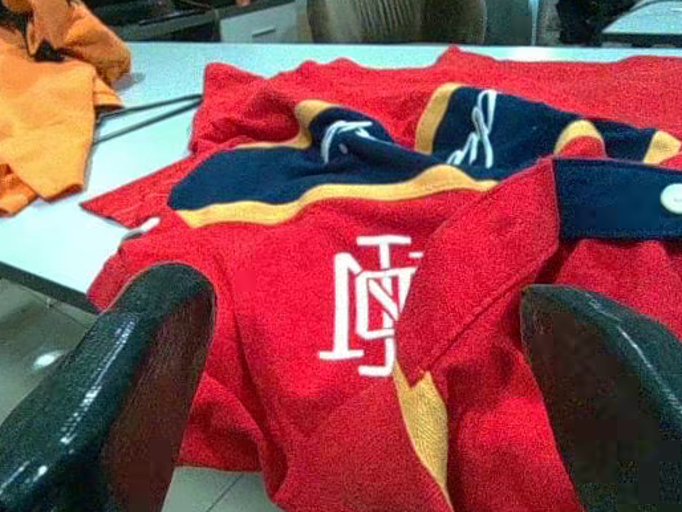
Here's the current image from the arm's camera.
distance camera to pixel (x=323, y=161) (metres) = 0.356
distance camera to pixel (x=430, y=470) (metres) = 0.191
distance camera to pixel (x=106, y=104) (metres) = 0.641
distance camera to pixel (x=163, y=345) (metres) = 0.076
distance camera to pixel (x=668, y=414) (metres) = 0.064
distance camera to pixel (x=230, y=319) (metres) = 0.256
